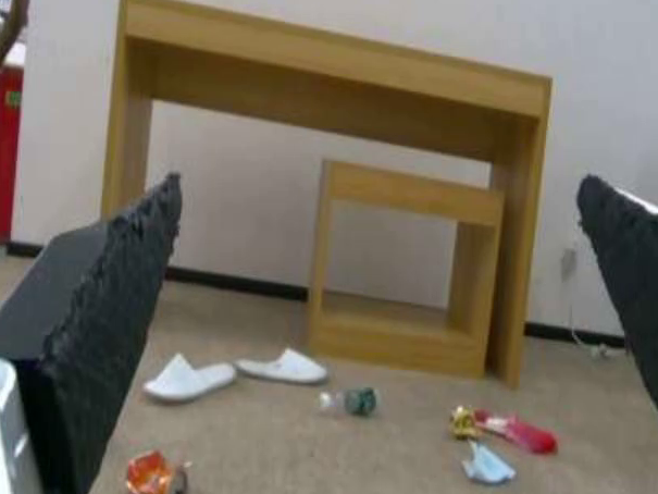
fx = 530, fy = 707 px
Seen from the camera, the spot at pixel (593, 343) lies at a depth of 2.378 metres.
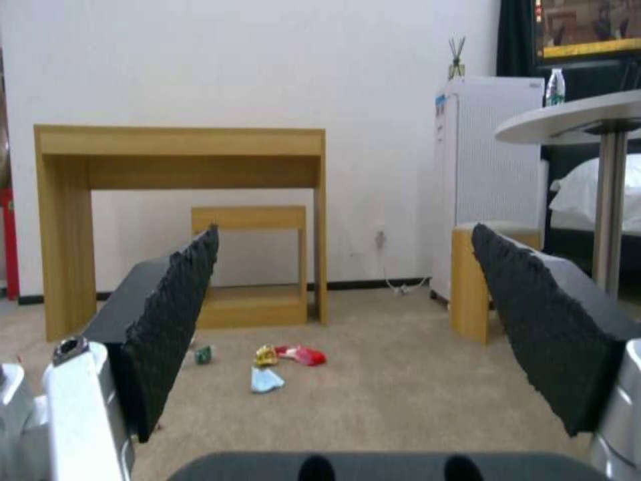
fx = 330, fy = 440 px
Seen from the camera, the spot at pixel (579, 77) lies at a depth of 2.318 metres.
